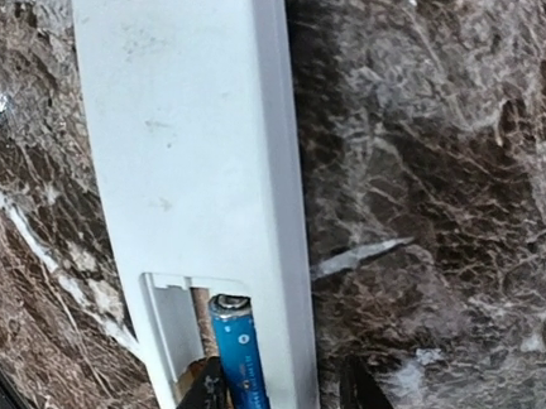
**Question:** How far are the gripper fingertips from the blue battery located at column 231, row 312 (centimetres)?
**Answer:** 3.0 cm

